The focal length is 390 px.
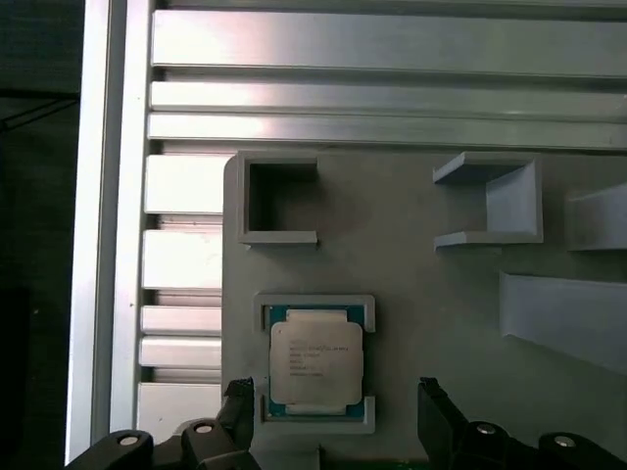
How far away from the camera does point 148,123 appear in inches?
8.19

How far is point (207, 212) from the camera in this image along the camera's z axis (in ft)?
0.67

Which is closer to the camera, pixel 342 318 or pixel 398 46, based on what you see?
pixel 342 318

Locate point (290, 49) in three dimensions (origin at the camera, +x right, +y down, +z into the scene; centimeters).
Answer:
(-1.1, -10.2, 20.8)

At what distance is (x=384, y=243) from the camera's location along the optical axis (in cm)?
19.8

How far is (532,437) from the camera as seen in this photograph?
0.19m

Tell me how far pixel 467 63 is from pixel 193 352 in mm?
213

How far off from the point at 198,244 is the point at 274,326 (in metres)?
0.06

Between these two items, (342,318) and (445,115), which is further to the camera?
(445,115)

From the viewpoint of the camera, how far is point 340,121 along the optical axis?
20.7 cm

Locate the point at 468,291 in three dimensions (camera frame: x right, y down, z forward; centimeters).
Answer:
(8.0, 2.7, 19.7)

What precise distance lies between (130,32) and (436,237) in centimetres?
19.6

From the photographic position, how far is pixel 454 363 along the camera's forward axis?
19.5 centimetres

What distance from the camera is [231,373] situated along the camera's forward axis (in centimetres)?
19.4

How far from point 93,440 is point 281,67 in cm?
22.0

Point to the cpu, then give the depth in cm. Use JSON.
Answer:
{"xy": [315, 358], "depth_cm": 18.0}

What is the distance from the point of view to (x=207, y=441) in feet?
0.33
